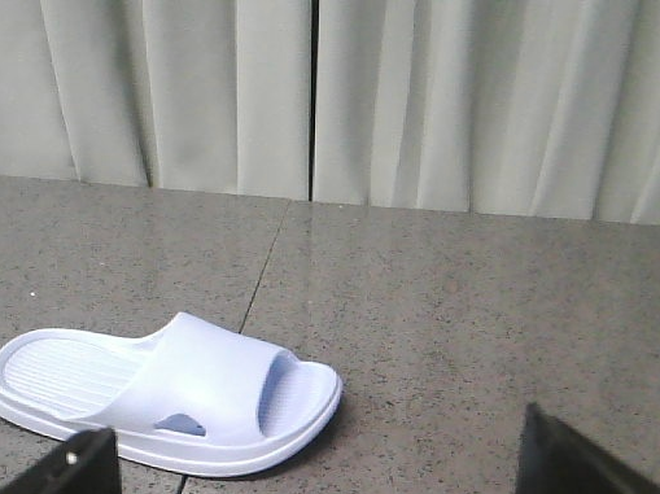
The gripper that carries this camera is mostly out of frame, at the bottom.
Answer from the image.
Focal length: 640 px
would 15 centimeters of forward travel leave the gripper short of the slipper at pixel [200, 398]
Yes
Check: the slipper at pixel [200, 398] lies to the left of the end effector?
Yes
